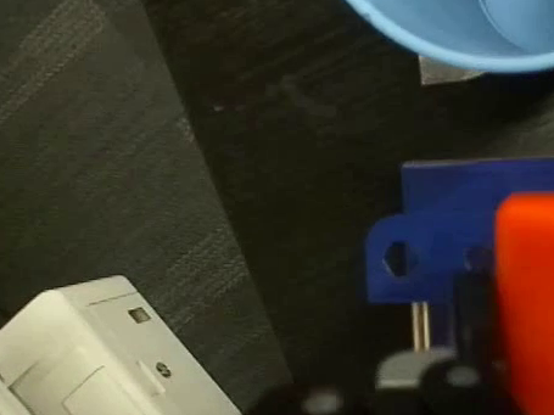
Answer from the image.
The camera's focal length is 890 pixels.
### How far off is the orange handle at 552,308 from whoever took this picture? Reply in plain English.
About 0.155 meters.

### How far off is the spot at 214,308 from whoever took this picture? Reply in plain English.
About 1.518 meters.

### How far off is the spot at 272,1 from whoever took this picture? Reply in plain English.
About 0.385 meters.

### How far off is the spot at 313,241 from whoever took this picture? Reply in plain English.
About 0.373 meters.

